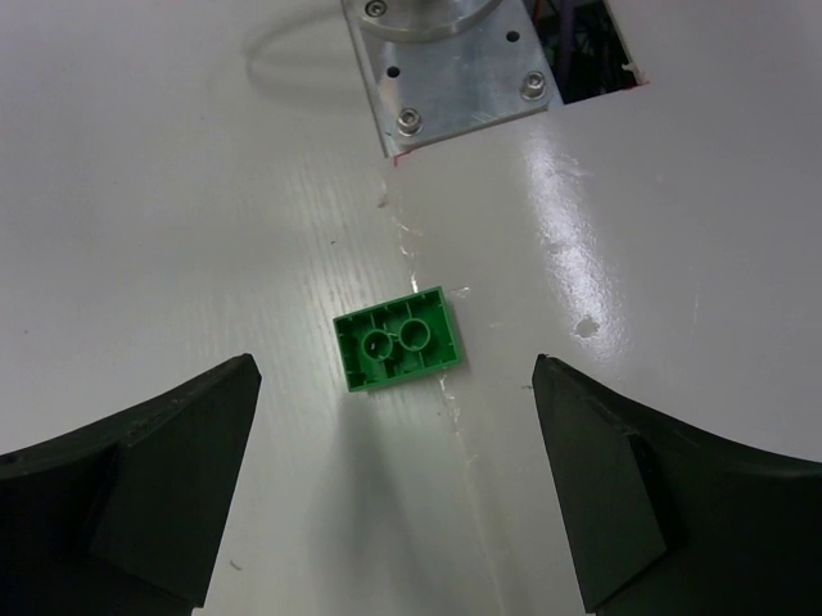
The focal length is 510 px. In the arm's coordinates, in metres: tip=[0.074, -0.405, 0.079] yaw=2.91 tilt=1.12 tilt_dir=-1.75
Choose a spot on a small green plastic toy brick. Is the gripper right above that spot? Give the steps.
Small green plastic toy brick: at (403, 339)
Spot straight below the gripper: (419, 391)
Gap right in the picture ~ -0.004 m
Gap up in the picture ~ 0.020 m
Picture right, in the arm's axes = (cos(yaw), sin(yaw)) = (cos(2.91), sin(2.91)) = (-0.973, 0.230)
Picture up, in the arm's axes = (-sin(yaw), cos(yaw)) = (-0.230, -0.973)
Move = gap right * picture right + gap up * picture up = -0.004 * (-0.973, 0.230) + 0.020 * (-0.230, -0.973) = (-0.001, -0.020) m
Target = tip + move = (0.074, -0.405) + (-0.001, -0.020) = (0.073, -0.425) m
Length of the move = sqrt((-0.001)**2 + (-0.020)**2) = 0.02002 m
Lined up (within 0.02 m)? 0.02002 >= 0.02, so no
